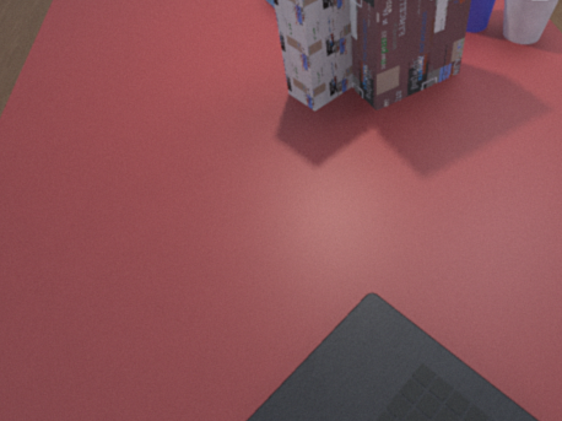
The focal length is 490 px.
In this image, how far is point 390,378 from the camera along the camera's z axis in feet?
1.497

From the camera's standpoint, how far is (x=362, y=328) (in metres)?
0.491

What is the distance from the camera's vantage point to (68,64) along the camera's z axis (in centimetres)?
87.3

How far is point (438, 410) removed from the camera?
0.432 metres

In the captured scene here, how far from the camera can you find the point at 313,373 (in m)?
0.472

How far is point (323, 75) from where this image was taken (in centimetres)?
68.5

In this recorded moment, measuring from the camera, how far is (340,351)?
18.91 inches

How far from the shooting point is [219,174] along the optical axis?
0.666m

